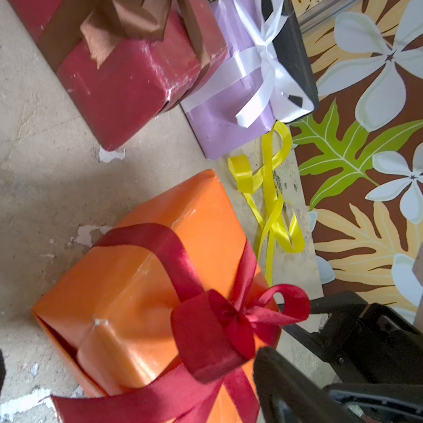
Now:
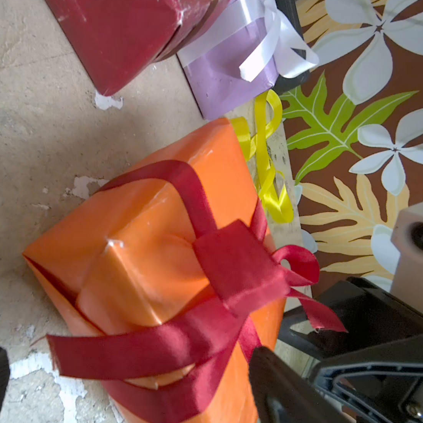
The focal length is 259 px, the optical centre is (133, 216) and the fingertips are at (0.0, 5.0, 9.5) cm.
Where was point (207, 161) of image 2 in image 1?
[190, 221]
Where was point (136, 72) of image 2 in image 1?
[133, 133]
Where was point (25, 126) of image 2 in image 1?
[36, 187]
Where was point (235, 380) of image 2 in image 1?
out of view
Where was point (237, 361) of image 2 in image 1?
[222, 405]
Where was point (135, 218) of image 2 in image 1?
[119, 295]
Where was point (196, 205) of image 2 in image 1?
[178, 271]
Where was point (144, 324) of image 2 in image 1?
[130, 385]
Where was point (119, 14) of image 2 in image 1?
[117, 90]
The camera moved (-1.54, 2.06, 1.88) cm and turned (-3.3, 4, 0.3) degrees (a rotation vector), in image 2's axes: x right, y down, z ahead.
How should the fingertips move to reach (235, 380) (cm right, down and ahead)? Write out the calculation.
Match in image 1: out of view, so can't triangulate
Depth by eye ≈ 12.9 cm
Right of the camera ≈ 5.1 cm
Down from the camera ≈ 7.7 cm
Offset = (right, down, depth) - fingertips = (5.1, 7.7, 12.9) - (0.0, 5.0, 9.5) = (5.1, 2.7, 3.4) cm
Would closing now pinch that exact spot? no
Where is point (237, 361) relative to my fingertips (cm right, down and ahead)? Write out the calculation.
Match in image 1: (222, 405)
Lens distortion: small
Corrected for the turn = (222, 405) rotated by (3.3, -4, -0.3) degrees = (200, 379)
Parallax in x = 200 - 237 = -37 px
Pixels from centre = 200 - 133 = 67 px
Depth = (focal length × move right - pixels from centre × move ahead) / parallax = (259 × (-1.54) - 67 × 1.88) / (-37) = (-398.86 - 125.96) / (-37) = -524.82 / (-37) = 14.2 cm
Right of the camera ≈ 5.7 cm
Down from the camera ≈ 7.5 cm
Offset = (right, down, depth) - fingertips = (5.7, 7.5, 14.2) - (0.0, 5.0, 9.5) = (5.7, 2.5, 4.7) cm
Would closing now pinch that exact spot? no
